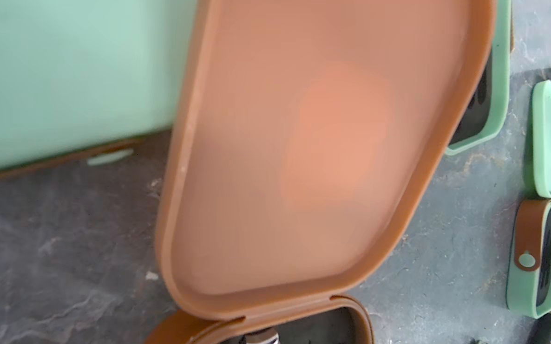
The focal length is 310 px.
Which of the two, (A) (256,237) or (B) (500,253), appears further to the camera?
(B) (500,253)

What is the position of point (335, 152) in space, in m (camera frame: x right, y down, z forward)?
(0.018, -0.005, 0.101)

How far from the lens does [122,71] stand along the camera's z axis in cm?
6.2

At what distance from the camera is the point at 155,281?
0.307ft

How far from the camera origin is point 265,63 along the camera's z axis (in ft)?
0.256

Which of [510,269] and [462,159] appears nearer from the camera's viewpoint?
[462,159]

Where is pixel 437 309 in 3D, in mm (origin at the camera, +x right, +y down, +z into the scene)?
(112, 92, 234)

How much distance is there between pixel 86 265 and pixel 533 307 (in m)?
0.389

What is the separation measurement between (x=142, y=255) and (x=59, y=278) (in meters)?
0.024

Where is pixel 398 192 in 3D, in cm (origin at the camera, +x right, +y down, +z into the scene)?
(4.6, 0.8, 12.9)

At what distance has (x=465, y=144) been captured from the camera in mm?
204

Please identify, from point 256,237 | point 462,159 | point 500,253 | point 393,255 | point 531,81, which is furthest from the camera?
point 531,81

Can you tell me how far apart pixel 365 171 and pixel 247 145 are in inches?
1.91

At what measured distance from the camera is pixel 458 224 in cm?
25.1

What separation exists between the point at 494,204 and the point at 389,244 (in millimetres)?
213

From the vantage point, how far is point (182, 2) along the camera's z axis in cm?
7.0

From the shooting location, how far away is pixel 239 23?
0.072 m

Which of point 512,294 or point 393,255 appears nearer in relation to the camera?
point 393,255

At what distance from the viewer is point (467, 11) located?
0.375 feet

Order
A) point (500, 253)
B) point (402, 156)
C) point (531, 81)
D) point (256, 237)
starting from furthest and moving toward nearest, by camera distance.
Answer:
point (531, 81) > point (500, 253) > point (402, 156) > point (256, 237)

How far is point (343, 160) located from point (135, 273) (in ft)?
0.241

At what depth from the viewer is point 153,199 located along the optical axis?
0.306 feet
